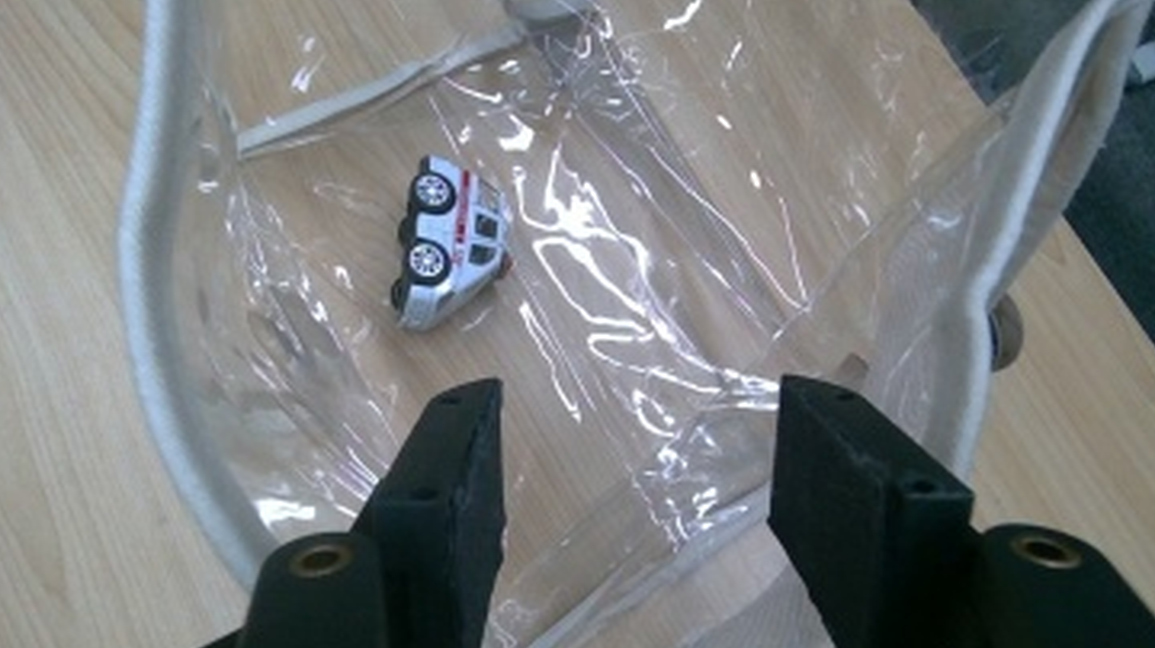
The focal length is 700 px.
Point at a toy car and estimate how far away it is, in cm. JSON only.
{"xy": [453, 242], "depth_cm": 25.2}
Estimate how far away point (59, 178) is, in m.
0.276
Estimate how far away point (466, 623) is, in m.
0.076
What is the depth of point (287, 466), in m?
0.265
